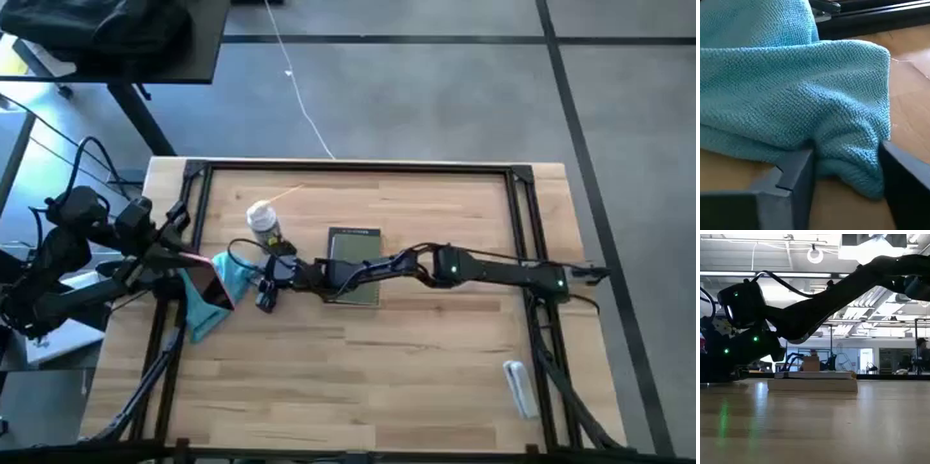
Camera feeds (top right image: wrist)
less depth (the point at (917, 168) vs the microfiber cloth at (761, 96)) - The point at (917, 168).
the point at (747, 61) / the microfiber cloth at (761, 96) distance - 2.1 cm.
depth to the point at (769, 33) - 13.4 cm.
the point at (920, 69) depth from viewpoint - 16.4 cm.
